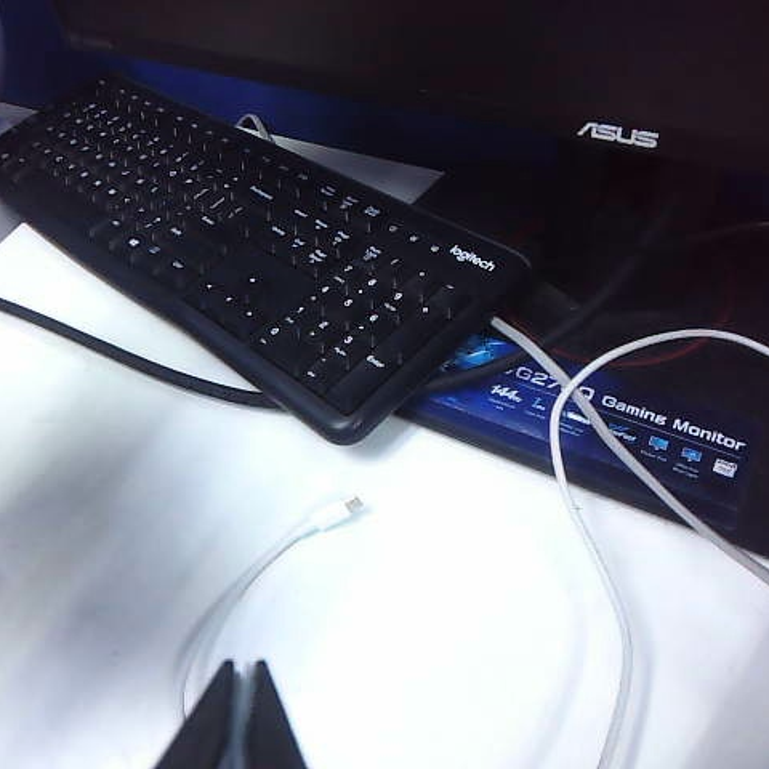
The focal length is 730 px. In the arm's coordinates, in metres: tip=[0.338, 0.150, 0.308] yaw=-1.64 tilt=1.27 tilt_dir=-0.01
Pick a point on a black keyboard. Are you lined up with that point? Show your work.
Black keyboard: at (255, 241)
Where the gripper would land if lowered straight down: below the picture
Offset right in the picture ≈ -0.063 m
Offset up in the picture ≈ 0.326 m
Picture right, in the arm's axes = (cos(yaw), sin(yaw)) = (cos(-1.64), sin(-1.64)) = (-0.069, -0.998)
Picture up, in the arm's axes = (-sin(yaw), cos(yaw)) = (0.998, -0.069)
Move = offset right × picture right + offset up × picture up = -0.063 × (-0.069, -0.998) + 0.326 × (0.998, -0.069) = (0.330, 0.040) m
New position = tip + move = (0.338, 0.150) + (0.330, 0.040) = (0.668, 0.190) m
Distance to move = √(0.330² + 0.040²) = 0.332 m
Lined up (within 0.02 m)? 0.332 ≥ 0.02, so no
